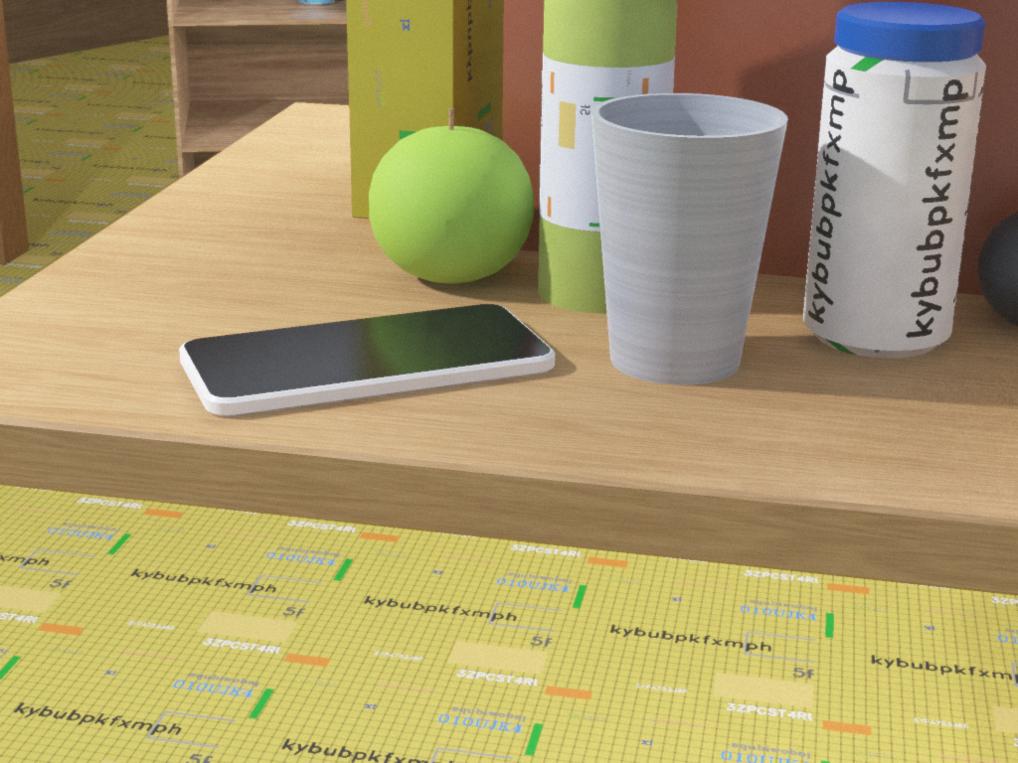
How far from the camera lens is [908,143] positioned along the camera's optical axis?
64.5cm

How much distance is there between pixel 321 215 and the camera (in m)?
0.877

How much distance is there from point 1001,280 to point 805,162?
11.6 centimetres

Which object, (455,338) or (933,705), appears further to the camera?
(933,705)

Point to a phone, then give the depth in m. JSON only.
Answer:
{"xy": [361, 359], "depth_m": 0.657}

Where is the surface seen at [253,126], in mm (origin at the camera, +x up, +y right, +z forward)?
(381, -382, 2352)

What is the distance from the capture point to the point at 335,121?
1.083 m

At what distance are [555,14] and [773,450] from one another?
22.7 cm

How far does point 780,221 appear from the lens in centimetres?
77.9

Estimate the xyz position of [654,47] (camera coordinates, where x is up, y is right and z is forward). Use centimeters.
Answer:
(14.7, 6.4, 69.4)

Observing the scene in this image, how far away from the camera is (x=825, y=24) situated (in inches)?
29.09

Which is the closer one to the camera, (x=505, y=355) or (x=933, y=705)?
(x=505, y=355)

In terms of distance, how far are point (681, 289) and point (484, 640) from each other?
112.6 cm

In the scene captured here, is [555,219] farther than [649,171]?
Yes

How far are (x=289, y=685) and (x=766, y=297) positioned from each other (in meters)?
1.001

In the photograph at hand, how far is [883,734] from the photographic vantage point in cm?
156.0

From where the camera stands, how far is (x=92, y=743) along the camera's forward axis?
5.017 feet

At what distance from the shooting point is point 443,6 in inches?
32.12
